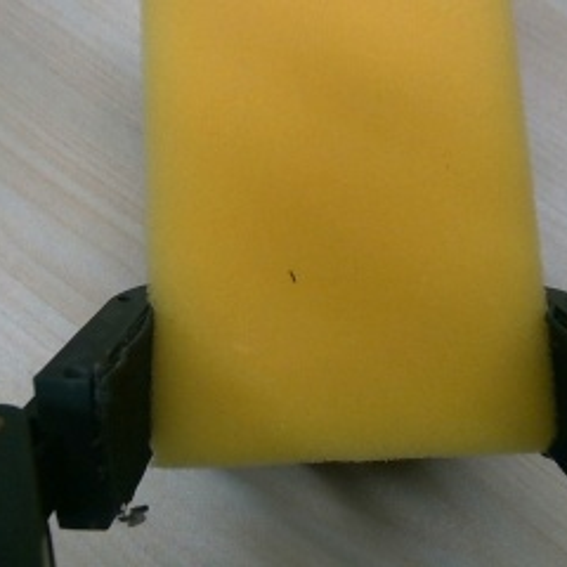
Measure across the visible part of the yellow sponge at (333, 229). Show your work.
True span ~ 6.6 cm
Endpoints: (149, 234), (534, 224)
Span in pixels = sqrt((534 - 149)**2 + (234 - 224)**2) = 385 px
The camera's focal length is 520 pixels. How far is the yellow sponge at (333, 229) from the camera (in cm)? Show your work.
Depth = focal length * true span / span in pixels = 520 * 6.6 / 385 = 8.9 cm
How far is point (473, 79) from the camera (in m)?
0.09
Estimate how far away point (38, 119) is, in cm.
13.8
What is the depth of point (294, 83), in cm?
8.8
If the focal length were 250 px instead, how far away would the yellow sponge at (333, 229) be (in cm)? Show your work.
Depth = focal length * true span / span in pixels = 250 * 6.6 / 385 = 4.3 cm
